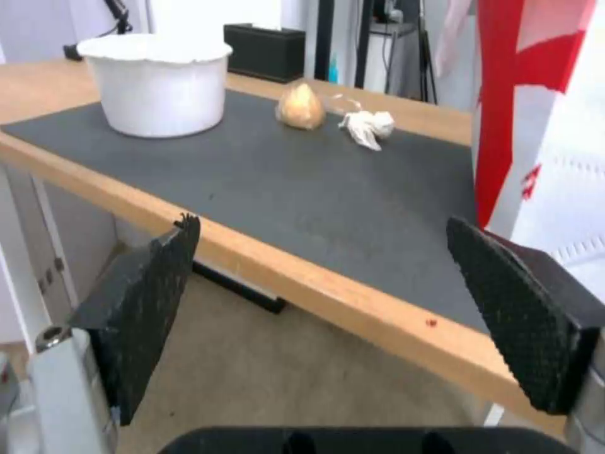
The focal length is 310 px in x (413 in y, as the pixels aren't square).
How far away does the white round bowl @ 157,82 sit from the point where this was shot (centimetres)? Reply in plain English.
In camera coordinates, the white round bowl @ 157,82 has a depth of 42.7 cm.

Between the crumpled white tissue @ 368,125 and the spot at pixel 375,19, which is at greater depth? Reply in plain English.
Comparing the crumpled white tissue @ 368,125 with the spot at pixel 375,19, the object at greater depth is the spot at pixel 375,19.

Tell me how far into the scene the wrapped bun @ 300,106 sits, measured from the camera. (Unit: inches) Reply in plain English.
The z-distance from the camera to the wrapped bun @ 300,106 is 21.2 in.

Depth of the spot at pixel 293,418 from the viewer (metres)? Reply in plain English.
The distance between the lens and the spot at pixel 293,418 is 1.002 m.

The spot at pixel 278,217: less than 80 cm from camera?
Yep

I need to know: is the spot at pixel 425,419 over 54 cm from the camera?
Yep

